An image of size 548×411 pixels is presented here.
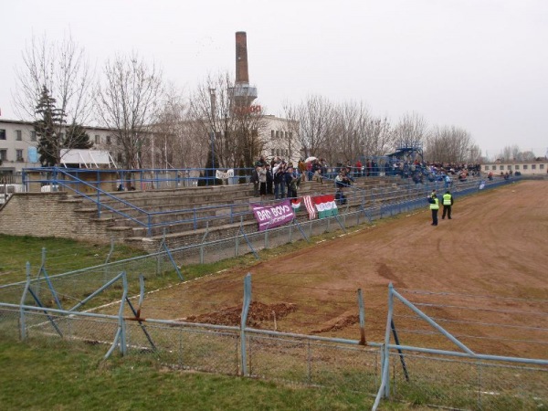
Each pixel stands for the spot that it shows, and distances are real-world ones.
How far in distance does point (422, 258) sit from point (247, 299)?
13.4 metres

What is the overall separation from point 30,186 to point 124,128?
8.59 meters

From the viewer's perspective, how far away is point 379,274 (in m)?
18.1

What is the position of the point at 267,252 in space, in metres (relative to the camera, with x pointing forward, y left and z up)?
(23.28, 0.29, -2.00)

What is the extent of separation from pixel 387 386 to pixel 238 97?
34289mm

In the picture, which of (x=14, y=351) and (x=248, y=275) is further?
(x=14, y=351)

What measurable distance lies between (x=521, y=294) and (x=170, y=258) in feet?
34.2

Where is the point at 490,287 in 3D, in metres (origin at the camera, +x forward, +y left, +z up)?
(15.91, -6.29, -2.38)

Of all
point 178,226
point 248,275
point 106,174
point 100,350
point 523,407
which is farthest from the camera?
point 106,174

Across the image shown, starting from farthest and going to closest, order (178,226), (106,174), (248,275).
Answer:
(106,174) > (178,226) > (248,275)

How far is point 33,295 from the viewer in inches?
452

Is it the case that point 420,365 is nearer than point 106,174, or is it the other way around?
point 420,365

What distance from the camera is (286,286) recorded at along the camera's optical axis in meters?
15.6

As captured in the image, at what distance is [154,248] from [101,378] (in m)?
11.1

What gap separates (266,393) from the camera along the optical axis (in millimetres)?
8219

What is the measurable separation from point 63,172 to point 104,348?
1306 centimetres

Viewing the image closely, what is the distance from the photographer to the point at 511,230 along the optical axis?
29.2m

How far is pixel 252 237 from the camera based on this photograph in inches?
933

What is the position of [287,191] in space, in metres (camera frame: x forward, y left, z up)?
(30.44, -0.74, 0.79)

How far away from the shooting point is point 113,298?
14.9 metres

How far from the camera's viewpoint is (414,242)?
82.9 ft

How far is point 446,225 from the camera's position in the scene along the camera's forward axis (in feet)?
104

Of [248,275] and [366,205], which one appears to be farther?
[366,205]
